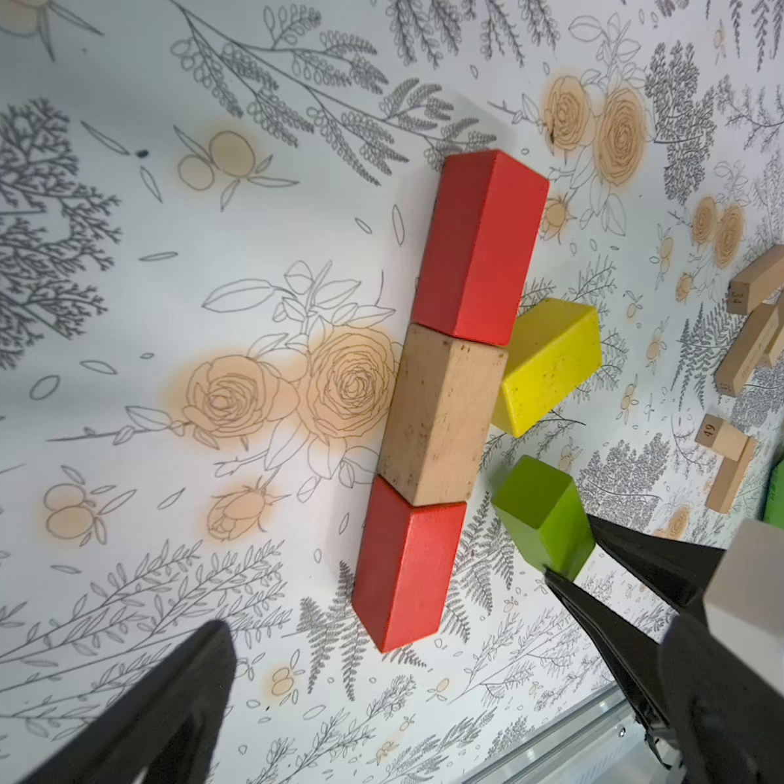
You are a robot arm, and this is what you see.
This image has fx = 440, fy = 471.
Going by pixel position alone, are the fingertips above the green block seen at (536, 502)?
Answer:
No.
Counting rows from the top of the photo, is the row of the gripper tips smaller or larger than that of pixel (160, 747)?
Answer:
Smaller.
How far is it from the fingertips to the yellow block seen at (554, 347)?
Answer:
120 millimeters.
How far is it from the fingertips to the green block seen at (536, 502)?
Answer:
123 millimeters.
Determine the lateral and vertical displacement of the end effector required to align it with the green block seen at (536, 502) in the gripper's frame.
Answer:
Right: 45 millimeters, down: 51 millimeters.
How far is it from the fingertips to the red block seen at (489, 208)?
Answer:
118 millimeters.
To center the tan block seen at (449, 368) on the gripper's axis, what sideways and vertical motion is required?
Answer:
Right: 3 millimeters, up: 25 millimeters.
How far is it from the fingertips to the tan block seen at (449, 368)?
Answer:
81 millimeters.
